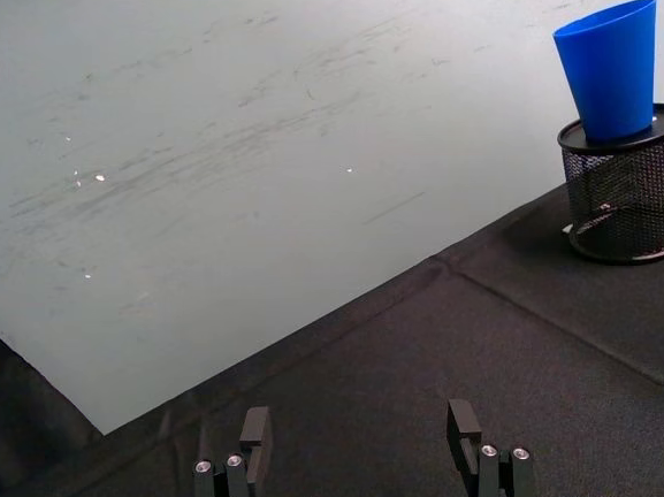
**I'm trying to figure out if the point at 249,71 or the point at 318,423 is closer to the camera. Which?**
the point at 318,423

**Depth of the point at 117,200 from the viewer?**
about 62.1 cm

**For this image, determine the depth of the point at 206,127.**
about 62.0 cm

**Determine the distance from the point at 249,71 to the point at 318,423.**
about 47.3 cm

